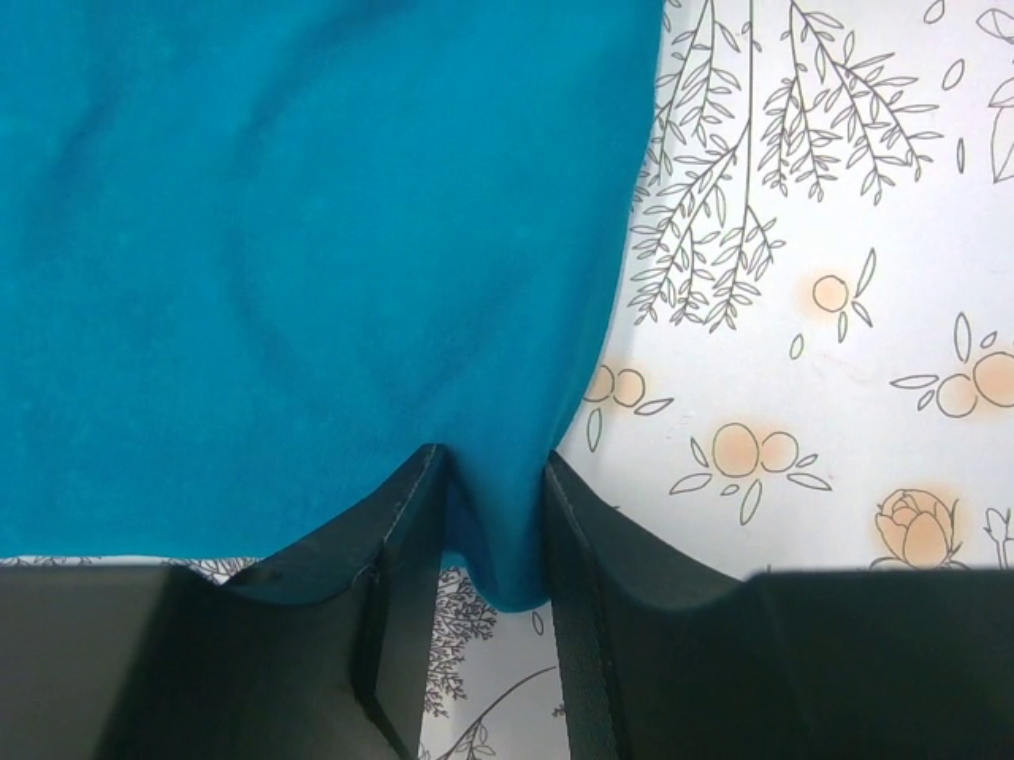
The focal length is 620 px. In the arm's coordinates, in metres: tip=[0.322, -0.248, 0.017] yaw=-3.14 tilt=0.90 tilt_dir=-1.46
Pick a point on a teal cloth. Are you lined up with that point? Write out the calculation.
Teal cloth: at (311, 233)
Spot straight below the gripper: (488, 460)
Offset right in the picture ≈ -0.044 m
Offset up in the picture ≈ 0.055 m
Picture right, in the arm's axes = (cos(yaw), sin(yaw)) = (cos(-3.14), sin(-3.14)) = (-1.000, -0.002)
Picture up, in the arm's axes = (-sin(yaw), cos(yaw)) = (0.002, -1.000)
Move = offset right × picture right + offset up × picture up = -0.044 × (-1.000, -0.002) + 0.055 × (0.002, -1.000) = (0.044, -0.055) m
Goal = tip + move = (0.322, -0.248) + (0.044, -0.055) = (0.366, -0.303) m
Distance to move = √(0.044² + (-0.055)²) = 0.070 m
Lined up (within 0.02 m)? 0.070 ≥ 0.02, so no
